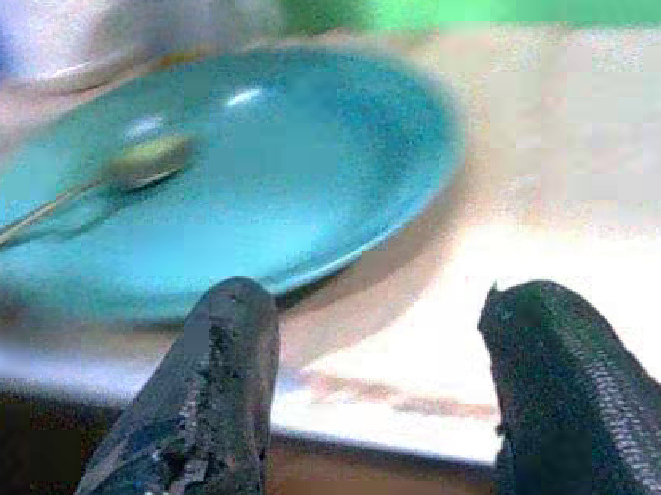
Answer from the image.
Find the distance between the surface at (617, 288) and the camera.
9.7 inches

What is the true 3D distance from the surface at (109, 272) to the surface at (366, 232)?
4.6 inches

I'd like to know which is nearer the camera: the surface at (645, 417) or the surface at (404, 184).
the surface at (645, 417)

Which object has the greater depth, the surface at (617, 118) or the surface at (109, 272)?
the surface at (617, 118)

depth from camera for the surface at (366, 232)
10.2 inches

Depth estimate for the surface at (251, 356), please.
3.3 inches

